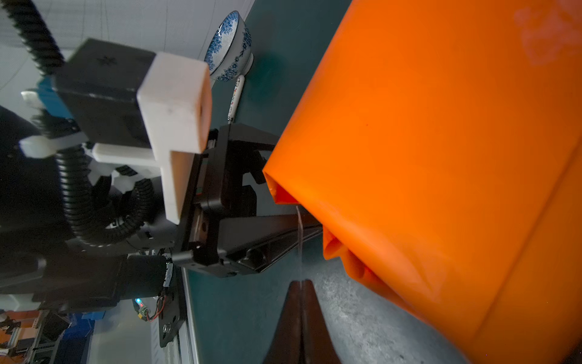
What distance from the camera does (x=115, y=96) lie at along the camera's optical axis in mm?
72

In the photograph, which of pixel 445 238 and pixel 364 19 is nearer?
pixel 445 238

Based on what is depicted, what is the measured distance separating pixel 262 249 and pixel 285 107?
0.620ft

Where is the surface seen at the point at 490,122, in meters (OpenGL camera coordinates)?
(0.061, 0.016, -0.066)

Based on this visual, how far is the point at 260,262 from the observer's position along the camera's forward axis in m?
0.15

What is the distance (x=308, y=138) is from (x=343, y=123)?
2.1 centimetres

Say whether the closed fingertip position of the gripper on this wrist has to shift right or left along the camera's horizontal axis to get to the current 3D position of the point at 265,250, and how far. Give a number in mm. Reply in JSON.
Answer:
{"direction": "left", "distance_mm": 25}

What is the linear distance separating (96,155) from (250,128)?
0.10m

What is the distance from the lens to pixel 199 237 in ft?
0.42

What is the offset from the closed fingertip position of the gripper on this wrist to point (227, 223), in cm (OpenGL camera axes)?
(-4.3, 2.3, -3.1)

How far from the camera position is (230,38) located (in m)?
0.38

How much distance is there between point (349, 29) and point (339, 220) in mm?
99

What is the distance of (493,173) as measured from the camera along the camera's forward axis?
0.06m

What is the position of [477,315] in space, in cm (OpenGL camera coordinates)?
(5.1, -3.7, -5.8)

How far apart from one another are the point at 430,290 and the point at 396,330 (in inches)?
3.58

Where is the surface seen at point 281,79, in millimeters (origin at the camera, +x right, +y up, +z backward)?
(-27, 135, -305)

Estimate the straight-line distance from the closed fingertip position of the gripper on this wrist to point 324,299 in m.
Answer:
0.02

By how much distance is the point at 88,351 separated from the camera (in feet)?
1.97

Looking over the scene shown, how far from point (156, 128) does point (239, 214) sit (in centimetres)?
9.5

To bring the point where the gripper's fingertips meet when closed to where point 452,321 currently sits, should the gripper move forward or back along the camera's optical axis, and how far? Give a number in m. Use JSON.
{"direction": "back", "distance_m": 0.033}

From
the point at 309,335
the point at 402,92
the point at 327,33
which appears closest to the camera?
the point at 309,335

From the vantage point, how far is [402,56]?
0.09m

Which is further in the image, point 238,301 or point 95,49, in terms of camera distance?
point 238,301

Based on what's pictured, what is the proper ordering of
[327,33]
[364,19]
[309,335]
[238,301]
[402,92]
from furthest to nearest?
[327,33], [238,301], [364,19], [402,92], [309,335]

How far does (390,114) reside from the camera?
0.09 metres

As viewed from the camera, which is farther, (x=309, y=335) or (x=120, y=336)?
(x=120, y=336)

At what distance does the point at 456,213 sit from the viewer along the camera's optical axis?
2.58 inches
